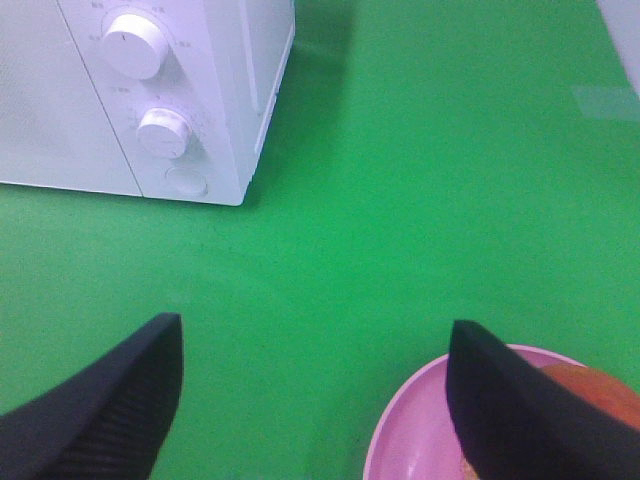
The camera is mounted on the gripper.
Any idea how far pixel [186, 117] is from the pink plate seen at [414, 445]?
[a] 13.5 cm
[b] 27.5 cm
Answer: b
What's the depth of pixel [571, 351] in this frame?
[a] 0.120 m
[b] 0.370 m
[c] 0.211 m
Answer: b
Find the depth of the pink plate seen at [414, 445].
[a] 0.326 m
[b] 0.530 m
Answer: a
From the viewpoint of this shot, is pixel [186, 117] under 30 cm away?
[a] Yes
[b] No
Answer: b
